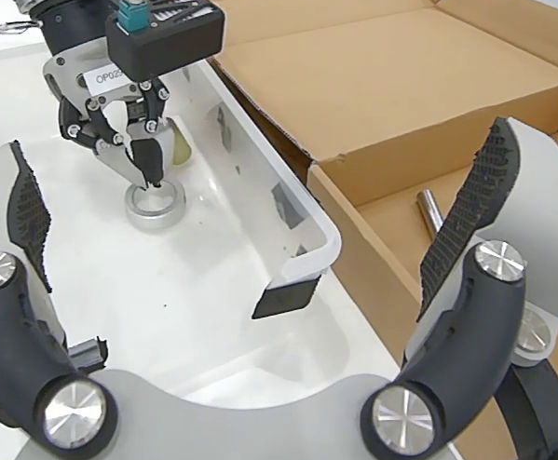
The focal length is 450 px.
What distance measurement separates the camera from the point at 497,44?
0.472 metres

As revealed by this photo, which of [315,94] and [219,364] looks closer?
[219,364]

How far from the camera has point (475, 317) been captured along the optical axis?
78 mm

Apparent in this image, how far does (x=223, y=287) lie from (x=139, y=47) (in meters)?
0.183

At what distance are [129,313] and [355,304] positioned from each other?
0.156 meters

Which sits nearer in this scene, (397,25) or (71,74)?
(71,74)

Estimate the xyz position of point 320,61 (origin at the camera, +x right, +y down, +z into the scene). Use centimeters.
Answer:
(4.0, -16.9, 44.1)

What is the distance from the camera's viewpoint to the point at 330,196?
1.047ft

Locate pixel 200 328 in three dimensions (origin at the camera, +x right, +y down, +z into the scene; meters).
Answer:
(-0.055, 0.065, 0.324)

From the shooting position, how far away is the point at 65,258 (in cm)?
35.1

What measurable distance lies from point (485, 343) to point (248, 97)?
0.334 meters

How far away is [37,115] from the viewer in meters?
0.404

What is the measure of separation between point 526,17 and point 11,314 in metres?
0.555

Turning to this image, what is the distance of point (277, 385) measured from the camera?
0.306 metres

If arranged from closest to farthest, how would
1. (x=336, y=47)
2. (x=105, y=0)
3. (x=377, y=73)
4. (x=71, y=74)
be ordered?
1. (x=105, y=0)
2. (x=71, y=74)
3. (x=377, y=73)
4. (x=336, y=47)

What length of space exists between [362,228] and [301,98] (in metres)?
0.155

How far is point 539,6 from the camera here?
0.447 m

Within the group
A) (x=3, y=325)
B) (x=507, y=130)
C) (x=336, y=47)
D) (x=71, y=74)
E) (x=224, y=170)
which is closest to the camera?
(x=3, y=325)

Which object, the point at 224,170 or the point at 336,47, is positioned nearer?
the point at 224,170

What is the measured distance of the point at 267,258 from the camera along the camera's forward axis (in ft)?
1.148

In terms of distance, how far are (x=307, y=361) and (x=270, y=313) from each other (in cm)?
5.8

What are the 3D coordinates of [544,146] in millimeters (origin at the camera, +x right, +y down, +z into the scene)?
(56, -17, 94)

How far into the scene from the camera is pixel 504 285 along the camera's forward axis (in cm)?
8.0
